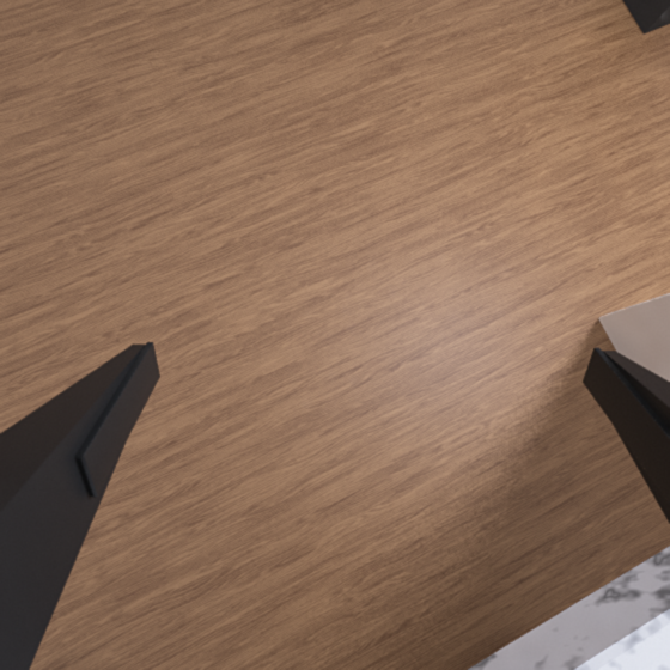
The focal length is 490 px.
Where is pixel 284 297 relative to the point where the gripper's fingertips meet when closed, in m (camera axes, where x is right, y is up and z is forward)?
(-0.109, 0.080, 0.836)

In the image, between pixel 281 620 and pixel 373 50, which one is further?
pixel 373 50

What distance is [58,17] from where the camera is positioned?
3.337 ft

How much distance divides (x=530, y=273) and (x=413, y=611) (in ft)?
2.27

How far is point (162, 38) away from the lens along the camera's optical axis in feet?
3.38

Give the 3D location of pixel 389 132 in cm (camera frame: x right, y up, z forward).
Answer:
(11.5, 43.0, 104.0)

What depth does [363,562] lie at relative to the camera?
888mm

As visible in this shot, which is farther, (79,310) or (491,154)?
(491,154)

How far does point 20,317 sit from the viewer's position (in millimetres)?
908

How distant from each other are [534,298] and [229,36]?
0.85 m

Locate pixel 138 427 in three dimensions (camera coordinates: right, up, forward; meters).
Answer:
(-0.358, -0.169, 0.893)

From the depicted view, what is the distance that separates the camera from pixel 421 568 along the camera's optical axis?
0.90 meters

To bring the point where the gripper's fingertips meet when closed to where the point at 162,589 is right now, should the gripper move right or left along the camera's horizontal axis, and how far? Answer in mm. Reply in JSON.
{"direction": "left", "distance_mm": 309}

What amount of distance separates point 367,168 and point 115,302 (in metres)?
0.57

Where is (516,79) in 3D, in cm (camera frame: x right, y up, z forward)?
(40.3, 56.8, 109.0)

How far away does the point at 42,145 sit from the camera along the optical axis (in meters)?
0.97

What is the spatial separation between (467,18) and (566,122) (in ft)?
1.07

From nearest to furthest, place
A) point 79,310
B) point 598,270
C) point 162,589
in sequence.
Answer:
point 162,589, point 79,310, point 598,270

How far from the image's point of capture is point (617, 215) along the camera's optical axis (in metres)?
1.05

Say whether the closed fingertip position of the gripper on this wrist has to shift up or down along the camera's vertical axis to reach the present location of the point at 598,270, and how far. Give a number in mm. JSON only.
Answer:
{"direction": "up", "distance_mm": 141}

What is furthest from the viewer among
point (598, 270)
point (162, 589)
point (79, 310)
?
point (598, 270)

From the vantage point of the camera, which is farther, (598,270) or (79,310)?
(598,270)

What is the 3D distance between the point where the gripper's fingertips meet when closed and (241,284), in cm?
86.1

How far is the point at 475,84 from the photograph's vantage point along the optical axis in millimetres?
1078

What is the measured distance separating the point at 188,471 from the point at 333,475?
0.863 feet

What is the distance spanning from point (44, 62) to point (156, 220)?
40.9 cm

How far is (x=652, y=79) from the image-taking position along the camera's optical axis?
3.681 ft
